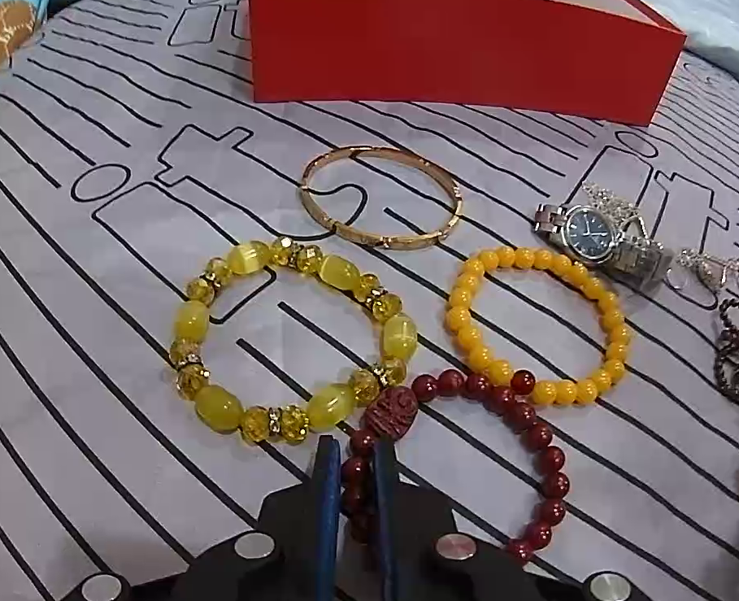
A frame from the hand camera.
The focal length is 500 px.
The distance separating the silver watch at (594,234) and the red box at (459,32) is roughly 11 cm.
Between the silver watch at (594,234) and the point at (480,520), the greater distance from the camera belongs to the silver watch at (594,234).
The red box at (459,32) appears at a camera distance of 20 cm.
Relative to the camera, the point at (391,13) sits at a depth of 19 cm.
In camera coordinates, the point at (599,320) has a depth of 16 cm.
